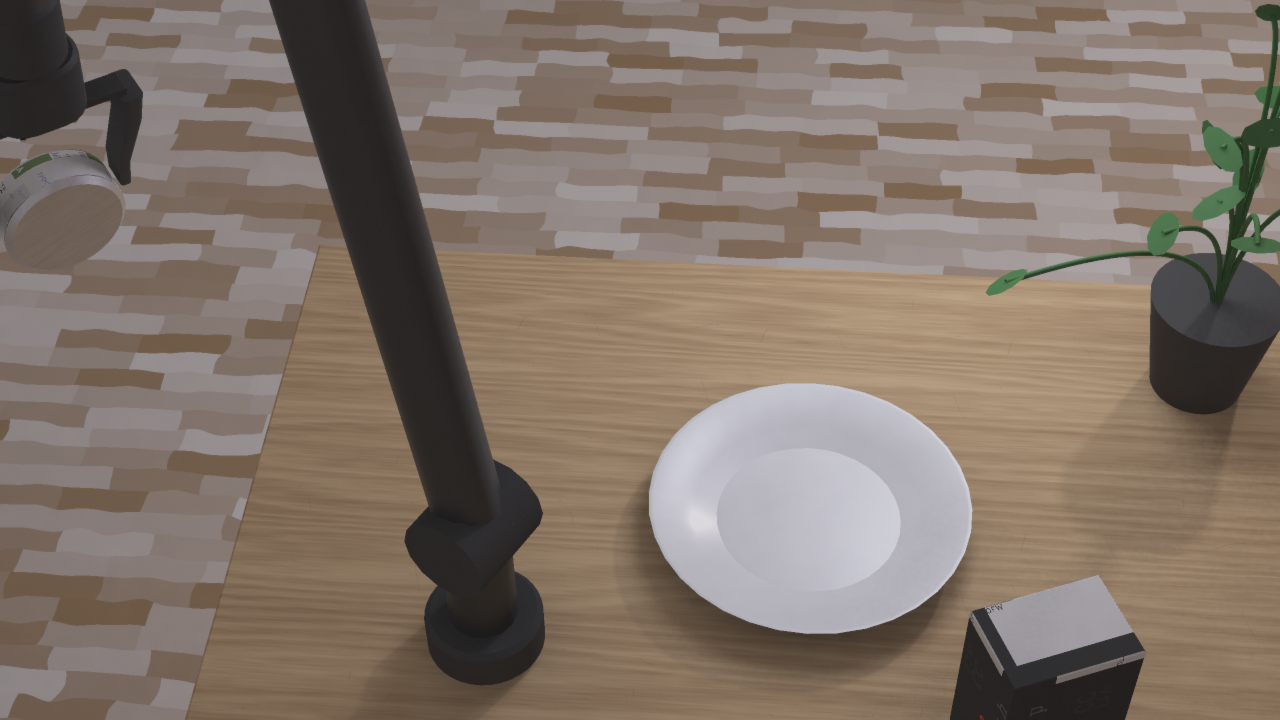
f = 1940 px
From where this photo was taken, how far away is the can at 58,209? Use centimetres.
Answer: 128 centimetres
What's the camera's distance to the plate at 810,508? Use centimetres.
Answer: 143 centimetres
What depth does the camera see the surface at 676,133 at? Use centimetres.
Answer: 275 centimetres
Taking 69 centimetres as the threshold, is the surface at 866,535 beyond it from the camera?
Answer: yes
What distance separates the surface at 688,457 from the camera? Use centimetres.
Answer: 145 centimetres
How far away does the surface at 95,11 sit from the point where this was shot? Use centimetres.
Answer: 296 centimetres
